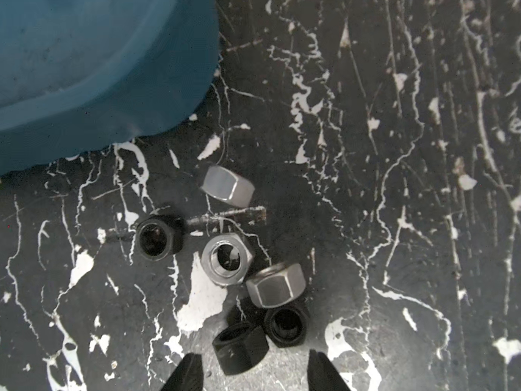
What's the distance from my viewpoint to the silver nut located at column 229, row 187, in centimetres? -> 11.0 centimetres
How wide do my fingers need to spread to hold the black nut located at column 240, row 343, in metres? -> 0.023 metres
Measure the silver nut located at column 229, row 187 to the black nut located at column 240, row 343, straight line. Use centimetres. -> 6.4 centimetres
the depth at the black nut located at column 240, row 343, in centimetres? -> 11.2 centimetres
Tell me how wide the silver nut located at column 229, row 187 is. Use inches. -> 0.5 inches
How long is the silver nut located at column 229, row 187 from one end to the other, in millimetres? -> 22 millimetres
